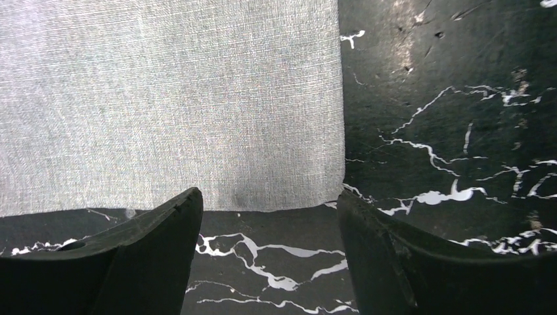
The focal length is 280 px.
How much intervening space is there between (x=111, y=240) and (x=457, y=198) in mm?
171

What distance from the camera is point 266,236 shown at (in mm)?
189

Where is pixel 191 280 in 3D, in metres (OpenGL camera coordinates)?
(-0.061, -0.089, -0.210)

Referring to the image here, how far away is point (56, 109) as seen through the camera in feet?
0.618

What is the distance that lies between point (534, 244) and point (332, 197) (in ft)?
0.383

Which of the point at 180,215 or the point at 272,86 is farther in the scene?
the point at 272,86

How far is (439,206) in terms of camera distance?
0.537 ft

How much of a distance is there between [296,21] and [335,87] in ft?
0.132

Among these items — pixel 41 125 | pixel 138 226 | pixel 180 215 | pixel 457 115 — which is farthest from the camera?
pixel 41 125

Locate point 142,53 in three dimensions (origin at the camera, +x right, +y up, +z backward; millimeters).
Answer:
(-78, 63, -167)

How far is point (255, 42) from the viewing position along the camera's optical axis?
156mm

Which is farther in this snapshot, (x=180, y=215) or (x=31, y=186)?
(x=31, y=186)

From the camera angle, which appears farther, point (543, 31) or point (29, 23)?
point (29, 23)

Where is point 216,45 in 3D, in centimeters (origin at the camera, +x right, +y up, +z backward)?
(-3.2, 6.4, -15.9)

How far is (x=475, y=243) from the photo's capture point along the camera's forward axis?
6.52 inches

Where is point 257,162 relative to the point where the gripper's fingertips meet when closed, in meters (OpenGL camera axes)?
(-0.007, 0.016, -0.025)

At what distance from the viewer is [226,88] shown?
16.5cm

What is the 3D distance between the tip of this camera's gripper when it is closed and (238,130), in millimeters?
45

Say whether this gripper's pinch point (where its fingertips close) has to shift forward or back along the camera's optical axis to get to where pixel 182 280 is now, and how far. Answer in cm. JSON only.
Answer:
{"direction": "back", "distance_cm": 3.2}

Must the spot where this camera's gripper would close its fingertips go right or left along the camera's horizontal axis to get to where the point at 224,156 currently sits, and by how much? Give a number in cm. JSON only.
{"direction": "left", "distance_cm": 2.8}

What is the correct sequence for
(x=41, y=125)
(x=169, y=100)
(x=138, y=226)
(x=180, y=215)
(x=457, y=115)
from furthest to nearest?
(x=41, y=125), (x=169, y=100), (x=457, y=115), (x=180, y=215), (x=138, y=226)

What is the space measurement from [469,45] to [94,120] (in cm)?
22.3

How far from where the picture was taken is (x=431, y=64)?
0.475 ft

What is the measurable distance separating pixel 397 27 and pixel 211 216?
15.7 centimetres

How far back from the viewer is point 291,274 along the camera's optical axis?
0.193 metres

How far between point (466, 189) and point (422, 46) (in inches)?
3.28

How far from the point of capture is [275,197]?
17.9 cm
